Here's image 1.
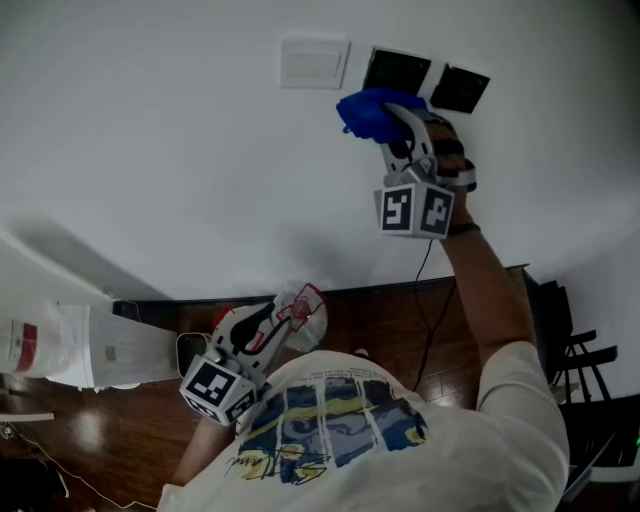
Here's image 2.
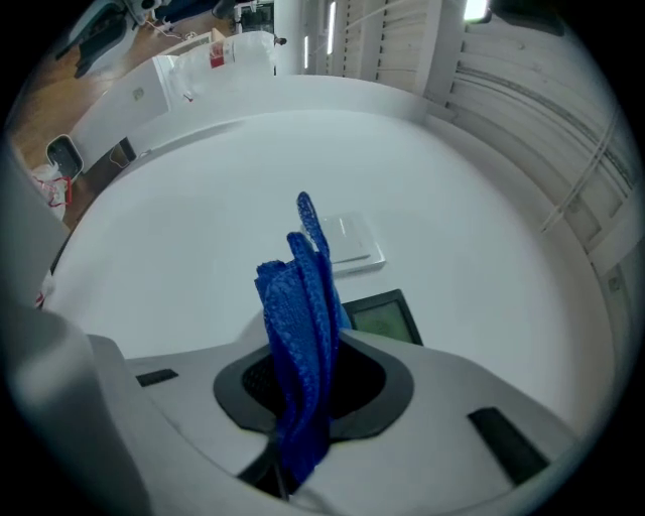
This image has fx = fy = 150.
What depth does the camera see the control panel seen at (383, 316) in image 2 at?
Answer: 12.9 cm
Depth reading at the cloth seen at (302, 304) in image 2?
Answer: 7.7 cm
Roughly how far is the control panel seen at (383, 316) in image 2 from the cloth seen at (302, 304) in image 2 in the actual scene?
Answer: 9.0 cm
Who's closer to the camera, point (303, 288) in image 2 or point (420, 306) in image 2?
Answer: point (303, 288) in image 2
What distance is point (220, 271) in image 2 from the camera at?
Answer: 15.8 cm
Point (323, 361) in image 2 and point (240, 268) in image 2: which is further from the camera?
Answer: point (240, 268) in image 2
